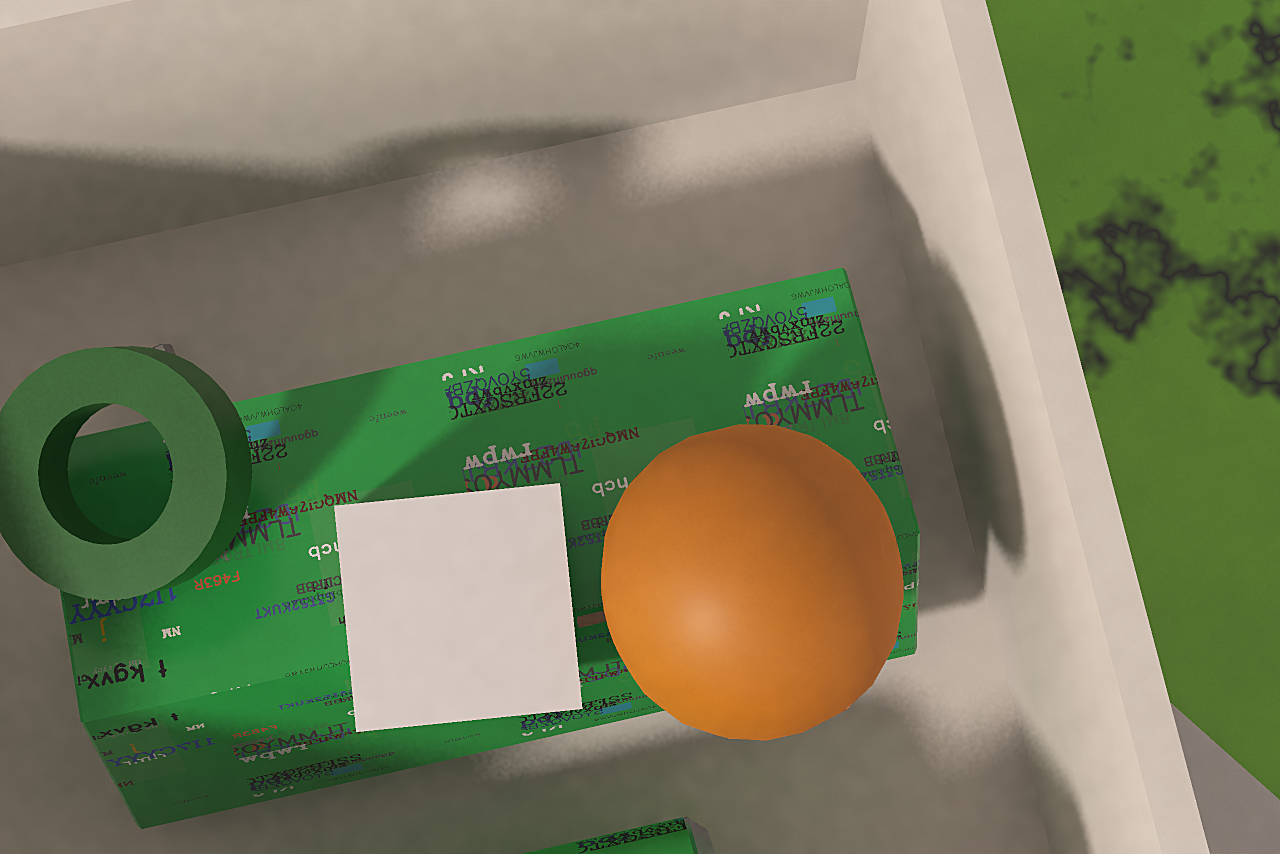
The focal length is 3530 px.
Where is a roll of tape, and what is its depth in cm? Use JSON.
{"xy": [194, 452], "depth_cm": 79.1}
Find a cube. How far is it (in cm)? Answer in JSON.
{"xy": [458, 607], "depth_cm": 77.0}
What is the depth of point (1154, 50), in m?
0.93
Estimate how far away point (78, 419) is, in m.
0.81
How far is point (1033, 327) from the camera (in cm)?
74.1
